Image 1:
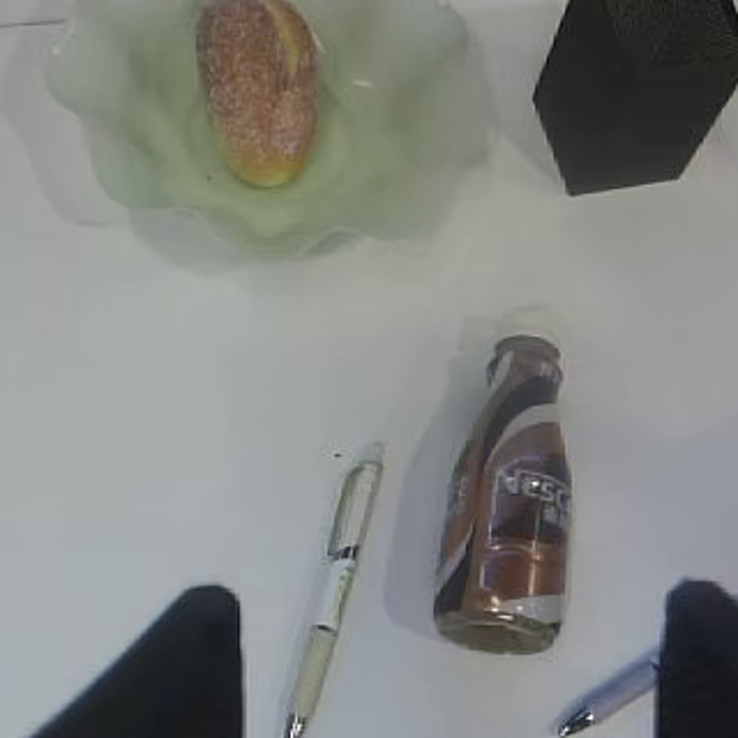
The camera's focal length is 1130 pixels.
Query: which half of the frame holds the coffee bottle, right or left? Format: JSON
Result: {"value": "right"}
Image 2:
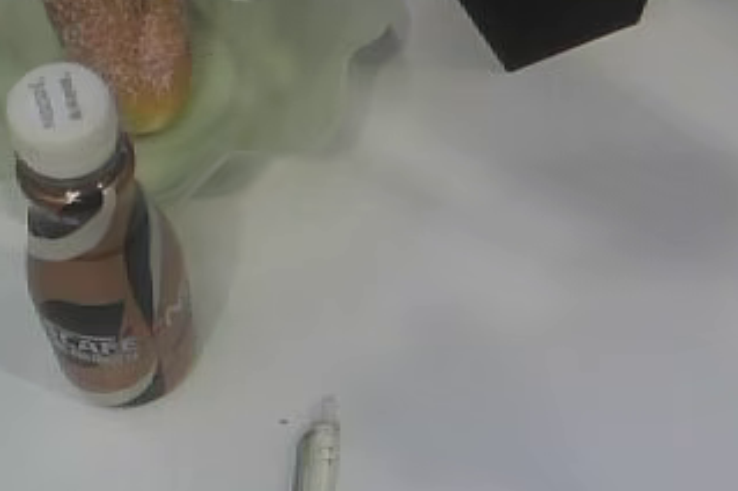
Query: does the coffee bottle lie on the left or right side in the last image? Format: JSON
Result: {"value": "left"}
